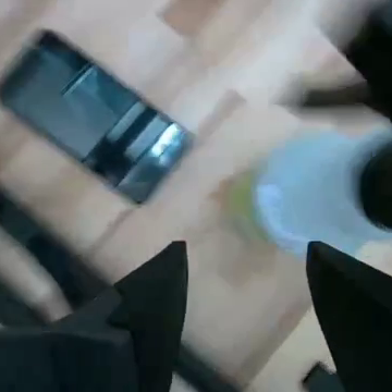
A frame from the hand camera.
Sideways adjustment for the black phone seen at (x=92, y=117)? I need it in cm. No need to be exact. Left by 12 cm.
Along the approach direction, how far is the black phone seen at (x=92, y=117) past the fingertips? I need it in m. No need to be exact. Around 0.21 m.
